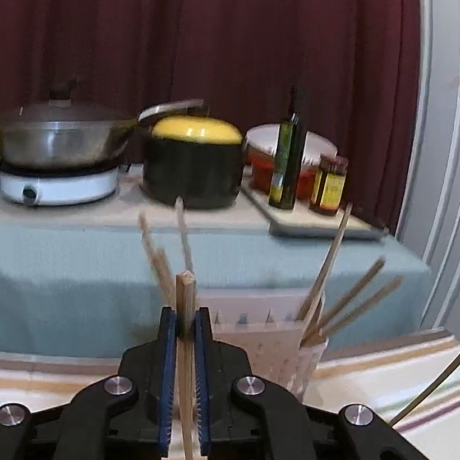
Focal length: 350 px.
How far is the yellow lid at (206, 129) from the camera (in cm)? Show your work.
True span ≈ 17.1 cm
Edge pixels: (155, 124), (241, 134)
Span in the image = √((241 - 155)² + (134 - 124)²) = 87 px
Distance = focal length · true span / span in the image = 350 · 17.1 / 87 = 68.8 cm
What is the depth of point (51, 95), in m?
0.604
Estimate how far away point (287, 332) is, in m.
0.326
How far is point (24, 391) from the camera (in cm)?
36.8
